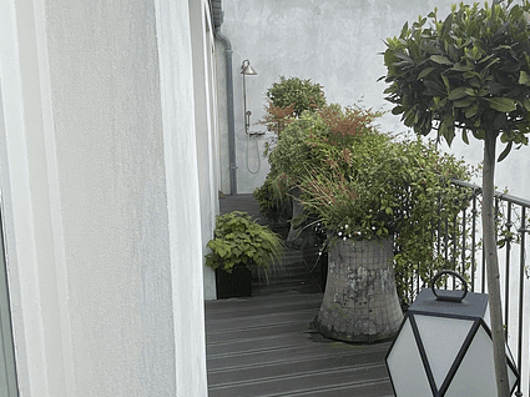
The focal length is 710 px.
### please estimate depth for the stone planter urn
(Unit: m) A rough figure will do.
3.6

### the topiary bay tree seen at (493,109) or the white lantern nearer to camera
topiary bay tree

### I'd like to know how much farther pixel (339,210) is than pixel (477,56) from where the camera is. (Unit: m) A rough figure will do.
1.8

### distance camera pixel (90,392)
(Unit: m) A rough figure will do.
1.4

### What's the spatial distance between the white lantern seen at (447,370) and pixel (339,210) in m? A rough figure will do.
1.3

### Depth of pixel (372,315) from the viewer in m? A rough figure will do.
3.6

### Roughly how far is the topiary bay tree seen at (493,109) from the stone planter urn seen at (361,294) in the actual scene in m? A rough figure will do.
2.1

